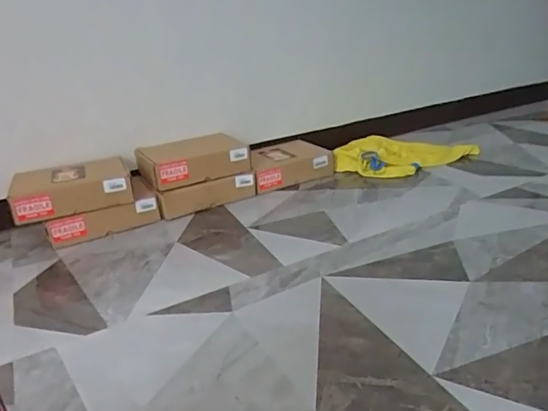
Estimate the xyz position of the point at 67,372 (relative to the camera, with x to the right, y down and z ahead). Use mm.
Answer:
(-316, 256, 715)

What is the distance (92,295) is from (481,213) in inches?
36.64

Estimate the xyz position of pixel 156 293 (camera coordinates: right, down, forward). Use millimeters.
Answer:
(-226, 169, 893)

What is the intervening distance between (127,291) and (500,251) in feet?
2.50

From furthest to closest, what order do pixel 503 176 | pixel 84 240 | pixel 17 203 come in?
pixel 503 176
pixel 84 240
pixel 17 203

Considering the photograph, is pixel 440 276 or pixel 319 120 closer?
pixel 440 276

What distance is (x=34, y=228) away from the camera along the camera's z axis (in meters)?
1.19

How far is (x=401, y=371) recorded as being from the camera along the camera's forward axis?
66.1 centimetres

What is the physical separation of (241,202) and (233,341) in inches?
25.30

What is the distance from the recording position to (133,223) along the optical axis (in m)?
1.20

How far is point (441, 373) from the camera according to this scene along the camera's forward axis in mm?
651

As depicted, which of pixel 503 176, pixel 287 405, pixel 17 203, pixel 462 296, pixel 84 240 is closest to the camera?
pixel 287 405

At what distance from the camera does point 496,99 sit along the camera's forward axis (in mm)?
2400

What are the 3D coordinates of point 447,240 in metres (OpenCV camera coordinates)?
(0.386, 0.079, 1.035)

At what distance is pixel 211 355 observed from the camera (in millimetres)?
727

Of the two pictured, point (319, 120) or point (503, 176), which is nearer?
point (503, 176)

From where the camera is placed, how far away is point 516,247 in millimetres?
984

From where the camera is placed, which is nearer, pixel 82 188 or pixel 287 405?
pixel 287 405

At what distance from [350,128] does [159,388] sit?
4.612 ft

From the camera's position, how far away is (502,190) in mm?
1334

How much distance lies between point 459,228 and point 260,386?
2.160 feet

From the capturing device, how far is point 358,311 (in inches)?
31.63

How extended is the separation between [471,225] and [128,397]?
2.756 feet
